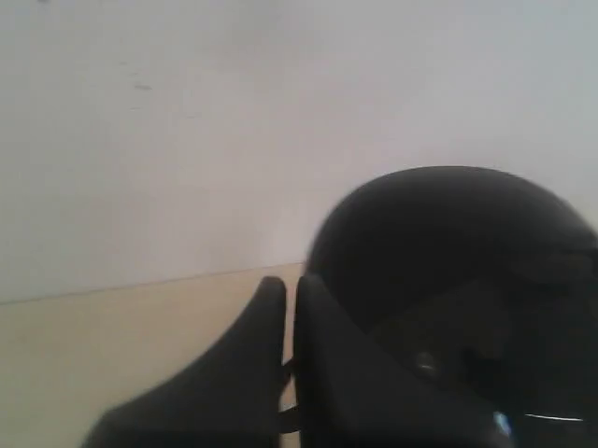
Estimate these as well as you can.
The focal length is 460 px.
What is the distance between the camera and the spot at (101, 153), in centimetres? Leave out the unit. 59.9
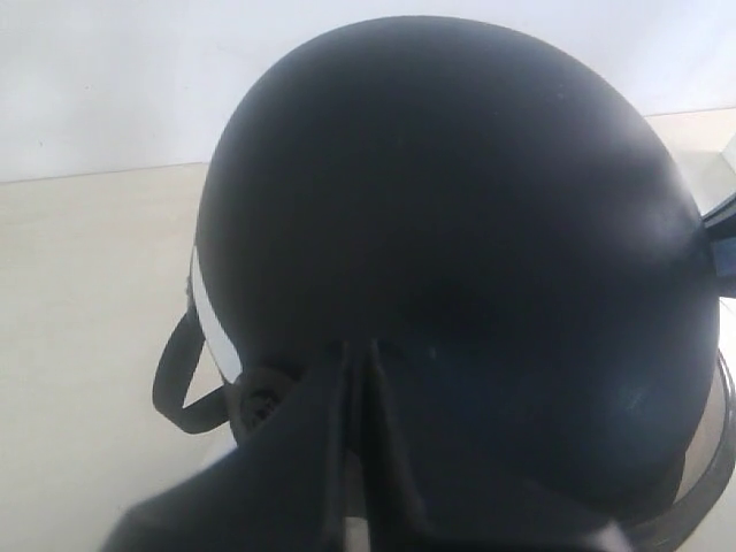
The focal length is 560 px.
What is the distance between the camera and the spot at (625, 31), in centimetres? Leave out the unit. 92.5
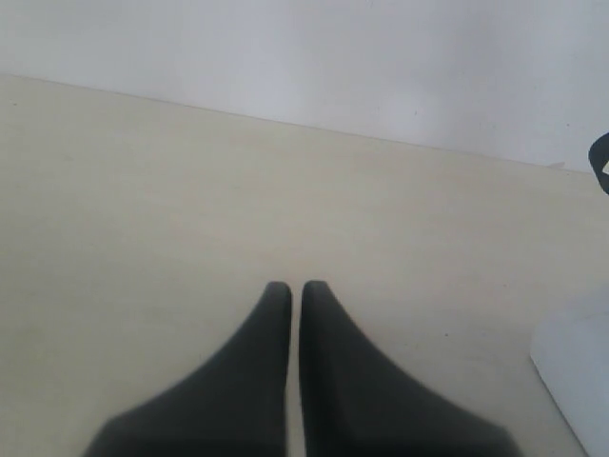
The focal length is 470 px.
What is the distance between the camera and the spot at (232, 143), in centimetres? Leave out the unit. 60.7
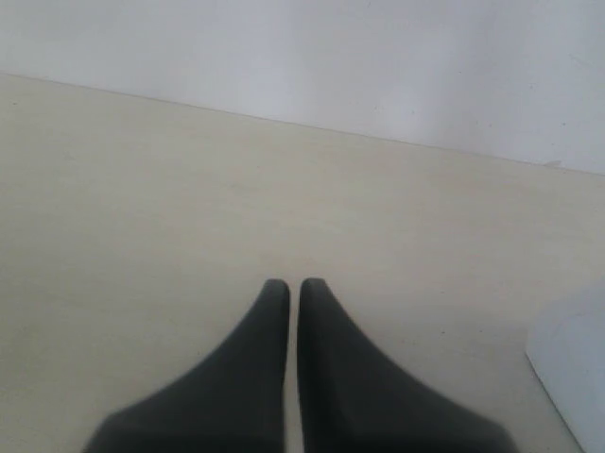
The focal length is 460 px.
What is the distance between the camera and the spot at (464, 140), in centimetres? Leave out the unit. 68.0
